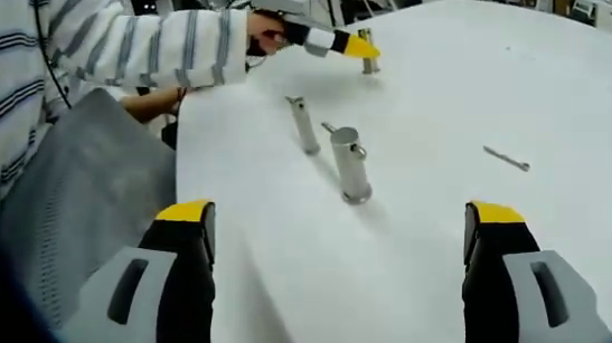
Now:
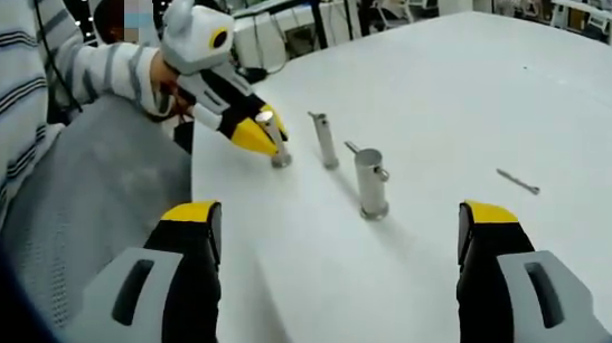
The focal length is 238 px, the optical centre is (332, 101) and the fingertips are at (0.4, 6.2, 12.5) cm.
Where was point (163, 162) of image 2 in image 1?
[150, 160]
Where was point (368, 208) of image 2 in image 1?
[350, 191]
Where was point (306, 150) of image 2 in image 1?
[284, 136]
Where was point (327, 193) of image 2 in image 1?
[308, 179]
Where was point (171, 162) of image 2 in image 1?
[158, 159]
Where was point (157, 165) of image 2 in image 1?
[144, 164]
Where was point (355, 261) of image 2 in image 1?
[339, 247]
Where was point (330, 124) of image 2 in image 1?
[308, 107]
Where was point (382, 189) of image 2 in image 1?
[362, 170]
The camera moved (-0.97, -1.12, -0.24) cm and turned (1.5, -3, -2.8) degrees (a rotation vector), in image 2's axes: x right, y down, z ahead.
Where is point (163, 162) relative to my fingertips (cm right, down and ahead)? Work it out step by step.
In image 1: (150, 160)
Lens distortion: too large to triangulate
Estimated depth ≈ 24.8 cm
Right of the camera ≈ -22.2 cm
Down from the camera ≈ 8.1 cm
From the fingertips = (right, down, depth) − fingertips = (-22.2, 8.1, 24.8) − (0.4, 6.2, 12.5) = (-22.6, 1.9, 12.3) cm
Between the fingers? no
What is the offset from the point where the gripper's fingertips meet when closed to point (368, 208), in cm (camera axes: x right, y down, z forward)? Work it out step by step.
In image 1: (350, 191)
Lens distortion: too large to triangulate
Estimated depth ≈ 17.6 cm
Right of the camera ≈ 2.9 cm
Down from the camera ≈ 8.6 cm
From the fingertips = (right, down, depth) − fingertips = (2.9, 8.6, 17.6) − (0.4, 6.2, 12.5) = (2.5, 2.4, 5.1) cm
Between the fingers? no
